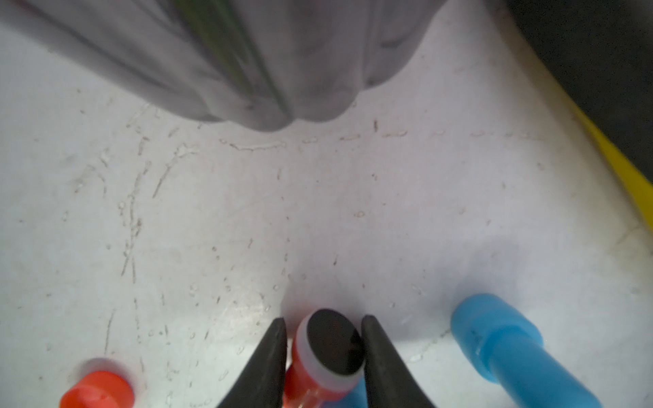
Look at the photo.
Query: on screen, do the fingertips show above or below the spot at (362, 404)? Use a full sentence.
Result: The fingertips appear above the spot at (362, 404) in the shot.
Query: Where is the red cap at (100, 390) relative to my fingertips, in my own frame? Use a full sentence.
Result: The gripper-frame move from the fingertips to the red cap at (100, 390) is 96 mm left, 25 mm down and 10 mm back.
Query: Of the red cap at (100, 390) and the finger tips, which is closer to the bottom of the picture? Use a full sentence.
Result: The red cap at (100, 390) is closer to the bottom edge than the finger tips.
